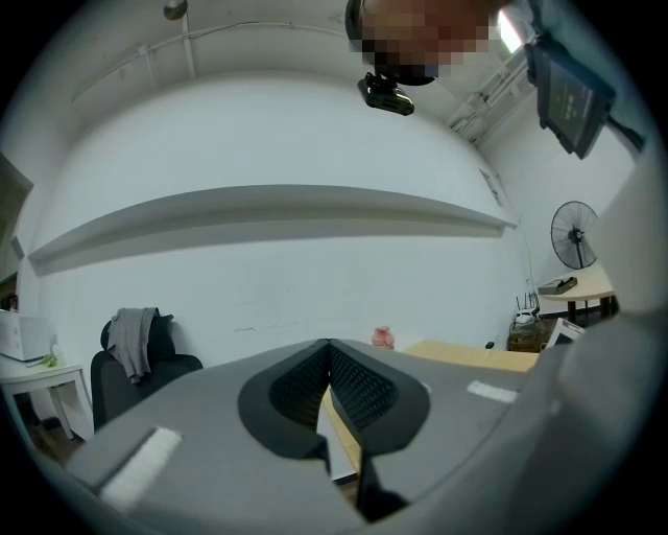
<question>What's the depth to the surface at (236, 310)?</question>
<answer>Close to 536 mm.</answer>
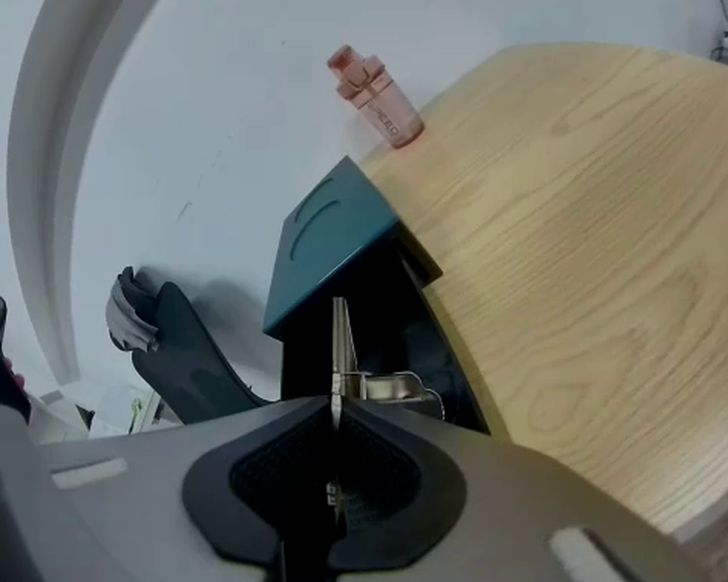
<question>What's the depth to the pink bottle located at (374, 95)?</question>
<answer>Close to 302 mm.</answer>
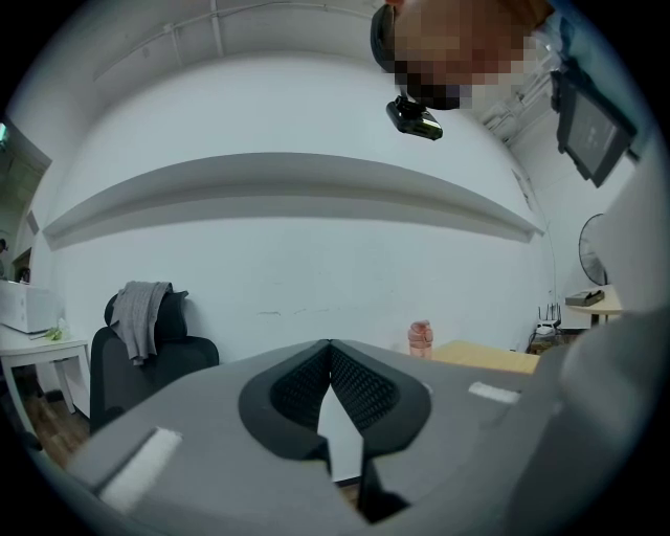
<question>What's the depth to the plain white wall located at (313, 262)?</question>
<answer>Close to 562 mm.</answer>
